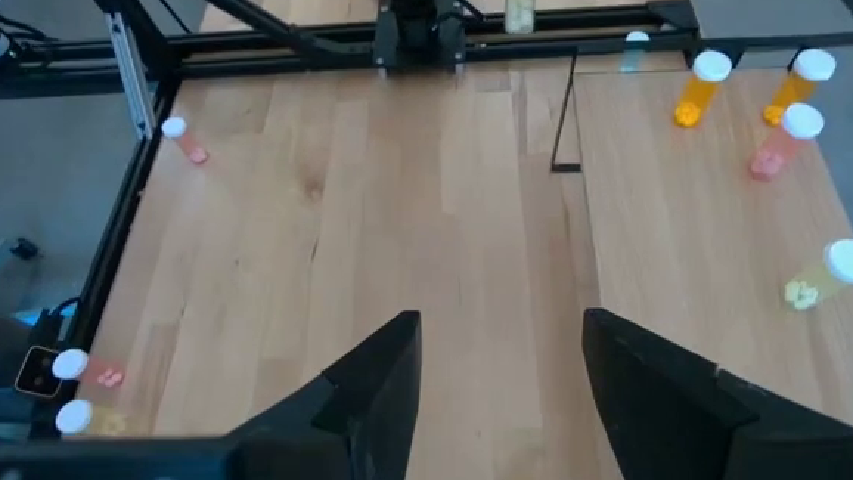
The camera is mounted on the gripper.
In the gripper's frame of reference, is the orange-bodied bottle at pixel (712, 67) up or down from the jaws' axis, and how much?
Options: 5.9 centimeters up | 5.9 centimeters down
5.9 centimeters up
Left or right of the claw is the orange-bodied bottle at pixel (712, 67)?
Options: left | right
right
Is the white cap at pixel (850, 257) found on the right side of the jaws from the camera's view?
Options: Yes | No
Yes
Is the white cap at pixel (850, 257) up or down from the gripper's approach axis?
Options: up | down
down
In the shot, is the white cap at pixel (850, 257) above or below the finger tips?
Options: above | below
above
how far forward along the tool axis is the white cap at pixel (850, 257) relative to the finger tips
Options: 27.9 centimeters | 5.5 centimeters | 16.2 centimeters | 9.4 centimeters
16.2 centimeters
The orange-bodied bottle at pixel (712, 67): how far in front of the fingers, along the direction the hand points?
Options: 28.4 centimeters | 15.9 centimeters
28.4 centimeters
